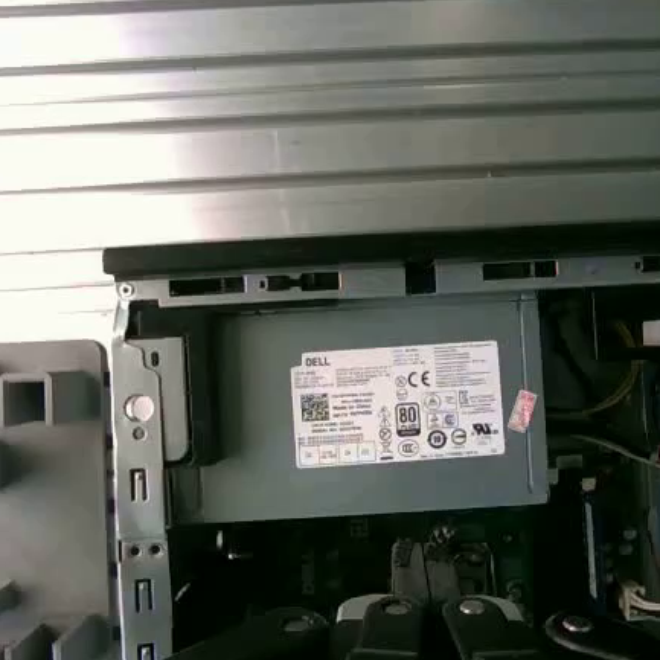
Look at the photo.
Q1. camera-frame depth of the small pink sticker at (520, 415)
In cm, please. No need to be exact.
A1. 23

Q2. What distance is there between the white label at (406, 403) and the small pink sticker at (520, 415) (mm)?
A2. 43

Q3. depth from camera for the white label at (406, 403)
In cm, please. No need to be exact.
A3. 22

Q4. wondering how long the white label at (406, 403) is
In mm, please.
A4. 77

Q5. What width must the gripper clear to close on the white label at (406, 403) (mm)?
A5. 42

